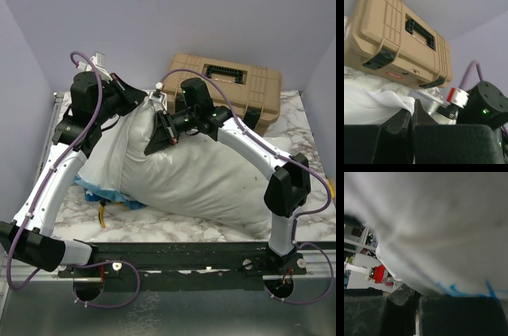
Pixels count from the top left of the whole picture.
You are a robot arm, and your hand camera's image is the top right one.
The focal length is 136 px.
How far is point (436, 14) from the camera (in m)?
0.63
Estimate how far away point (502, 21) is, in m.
0.71
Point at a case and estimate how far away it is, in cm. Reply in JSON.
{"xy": [395, 45], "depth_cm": 38.5}
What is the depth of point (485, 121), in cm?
21.5
